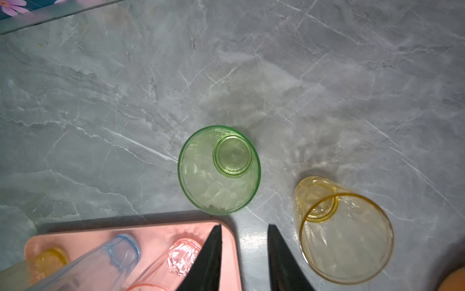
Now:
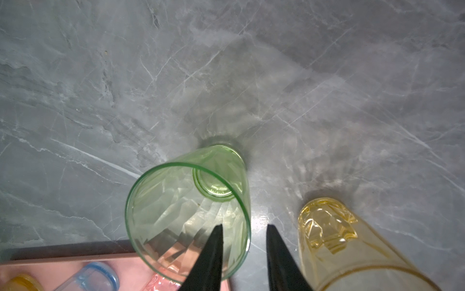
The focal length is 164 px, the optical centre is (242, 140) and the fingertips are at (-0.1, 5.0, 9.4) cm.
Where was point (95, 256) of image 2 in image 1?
[123, 227]
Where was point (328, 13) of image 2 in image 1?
[312, 44]
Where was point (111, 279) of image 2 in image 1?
[135, 248]
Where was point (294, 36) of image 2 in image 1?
[289, 58]
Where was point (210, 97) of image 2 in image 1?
[229, 98]
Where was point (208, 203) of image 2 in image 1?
[223, 179]
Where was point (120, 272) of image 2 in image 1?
[142, 244]
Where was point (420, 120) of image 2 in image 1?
[380, 117]
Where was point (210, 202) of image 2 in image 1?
[225, 178]
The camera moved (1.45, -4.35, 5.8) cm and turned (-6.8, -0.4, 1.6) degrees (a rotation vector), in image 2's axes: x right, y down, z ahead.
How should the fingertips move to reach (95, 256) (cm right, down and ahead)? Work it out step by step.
In image 1: (123, 227)
Lens distortion: small
With the camera's turn undone = (123, 227) rotated by (6.8, 0.4, -1.6) degrees = (133, 206)
Shift in y = 206 - 256 = -50 px
Pixels from centre = 206 - 140 = 66 px
Depth = (focal length * move down - pixels from centre * move ahead) / shift = (164 * (-4.35) - 66 * 5.8) / (-50) = (-713.4 - 382.8) / (-50) = -1096.2 / (-50) = 21.9 cm
Right of the camera: about -19.9 cm
Down from the camera: about 14.5 cm
From the fingertips = (right, down, depth) - fingertips = (-19.9, 14.5, 21.9) - (-0.1, 5.0, 9.4) = (-19.8, 9.5, 12.5) cm
If I closed now, would that point be between the fingertips? no
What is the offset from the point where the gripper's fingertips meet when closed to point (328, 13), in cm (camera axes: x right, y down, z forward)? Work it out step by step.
In image 1: (312, 44)
Lens distortion: small
With the camera's turn undone = (312, 44) rotated by (6.8, 0.4, -1.6) degrees = (316, 13)
Shift in x = 316 - 328 = -12 px
Pixels from centre = 316 - 242 = 74 px
Depth = (focal length * move right - pixels from centre * move ahead) / shift = (164 * 1.45 - 74 * 5.8) / (-12) = (237.8 - 429.2) / (-12) = -191.4 / (-12) = 16.0 cm
Right of the camera: about 8.4 cm
Down from the camera: about -11.6 cm
From the fingertips = (right, down, depth) - fingertips = (8.4, -11.6, 16.0) - (-0.1, 5.0, 9.4) = (8.5, -16.6, 6.6) cm
If I closed now, would that point be between the fingertips? no
